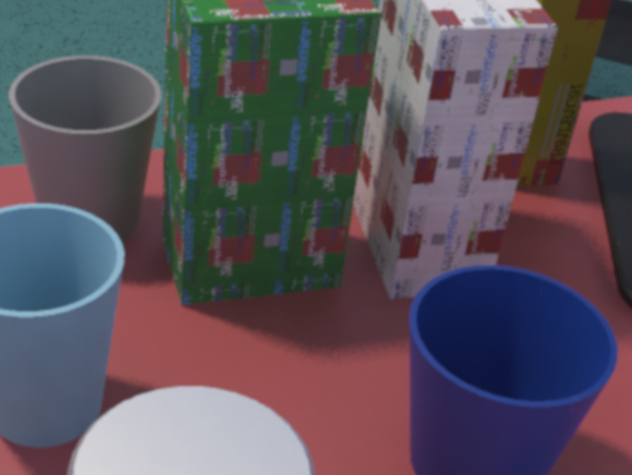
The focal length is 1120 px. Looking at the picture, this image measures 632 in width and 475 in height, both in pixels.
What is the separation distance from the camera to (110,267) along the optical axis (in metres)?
0.51

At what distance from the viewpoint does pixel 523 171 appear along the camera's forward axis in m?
0.73

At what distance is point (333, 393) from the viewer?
0.57 m

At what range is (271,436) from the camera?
36.0 cm

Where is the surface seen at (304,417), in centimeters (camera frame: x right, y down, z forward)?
(-0.6, 8.9, 55.6)

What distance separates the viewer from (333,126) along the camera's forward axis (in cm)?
56.7

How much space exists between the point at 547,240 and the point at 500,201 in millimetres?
100

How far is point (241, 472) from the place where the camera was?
0.35 meters

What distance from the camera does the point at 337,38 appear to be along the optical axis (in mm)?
535

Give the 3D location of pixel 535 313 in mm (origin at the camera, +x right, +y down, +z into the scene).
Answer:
(103, 36, 531)

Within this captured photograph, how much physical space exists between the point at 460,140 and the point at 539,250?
0.14m

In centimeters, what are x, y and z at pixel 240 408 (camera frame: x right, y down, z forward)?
(-2.5, 5.6, 36.8)

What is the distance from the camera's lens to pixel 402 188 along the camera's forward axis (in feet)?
1.98

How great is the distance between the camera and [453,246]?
619 mm
